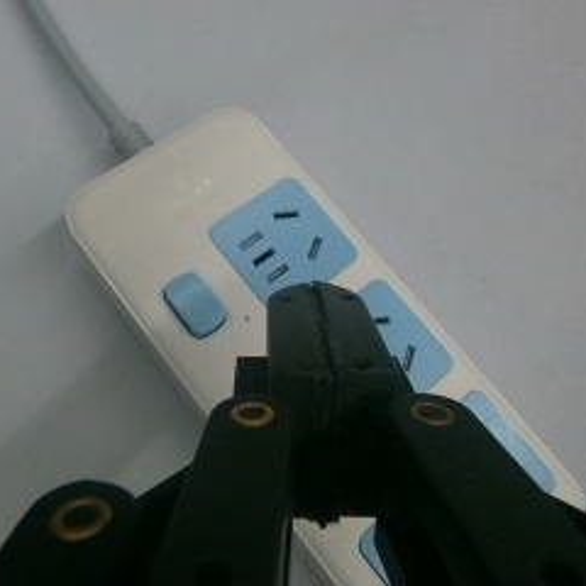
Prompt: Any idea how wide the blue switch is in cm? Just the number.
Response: 1.2

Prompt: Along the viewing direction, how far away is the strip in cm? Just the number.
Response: 15.9

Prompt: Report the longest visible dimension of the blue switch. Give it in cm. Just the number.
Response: 1.8

